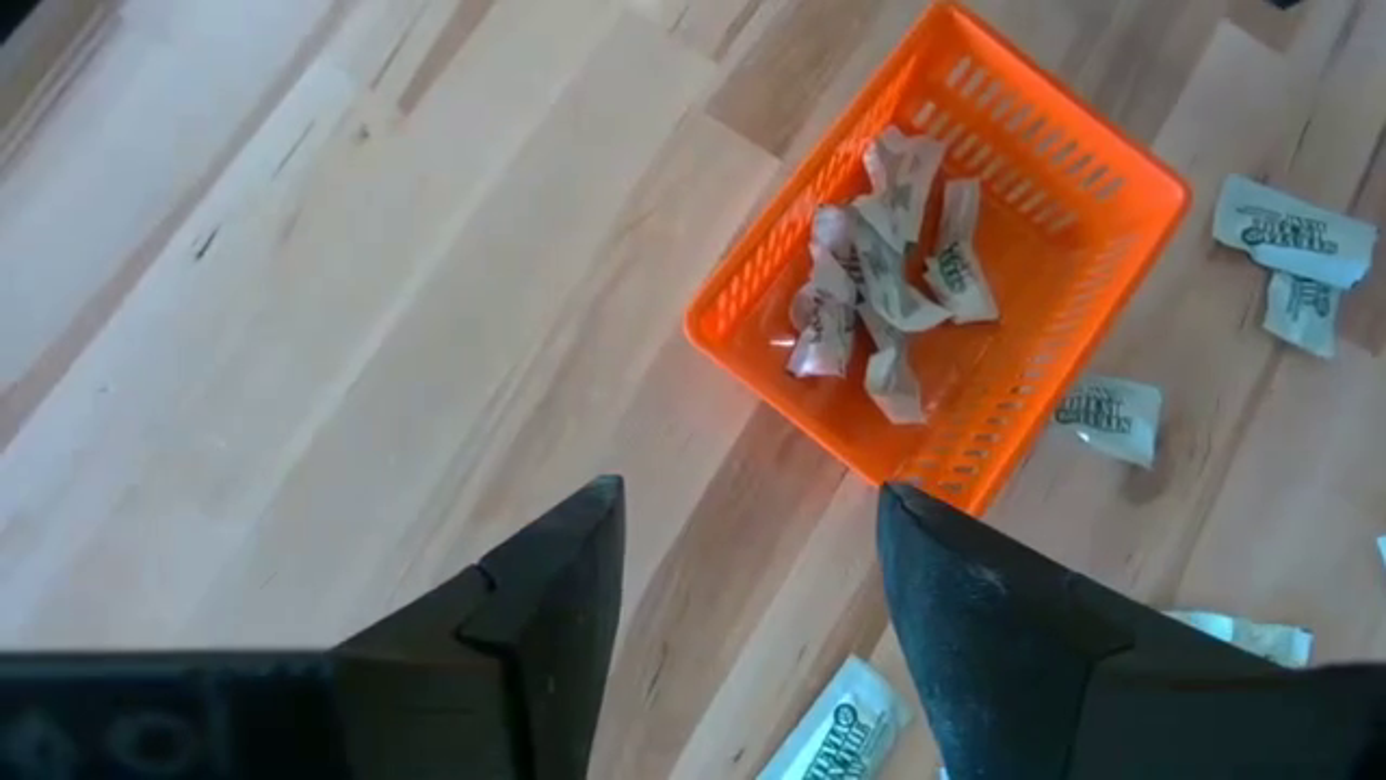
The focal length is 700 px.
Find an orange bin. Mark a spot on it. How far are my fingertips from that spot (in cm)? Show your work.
Where the fingertips would meet: pixel (762, 518), depth ≈ 11.0 cm
Orange bin: pixel (1086, 202), depth ≈ 26.8 cm
Ahead = object depth - fingertip depth = 26.8 - 11.0 = 15.8 cm
Right of the fingertips ≈ 13.9 cm
Down from the fingertips ≈ -9.3 cm
Straight-line distance = sqrt(ahead^2 + right^2 + down^2) = sqrt(15.8^2 + 13.9^2 + (-9.3)^2) = 23.0 cm
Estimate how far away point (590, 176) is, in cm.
28.3
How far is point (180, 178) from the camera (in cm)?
26.9
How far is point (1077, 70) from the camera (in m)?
0.308
